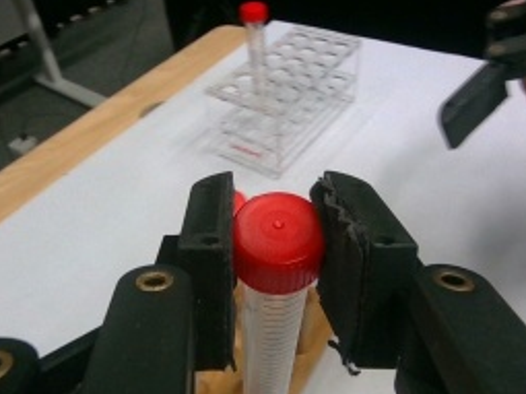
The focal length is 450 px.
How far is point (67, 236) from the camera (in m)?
0.39
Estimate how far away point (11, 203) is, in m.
0.46
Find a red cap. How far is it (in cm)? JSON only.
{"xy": [279, 234], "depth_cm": 9.7}
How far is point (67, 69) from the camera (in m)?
1.97
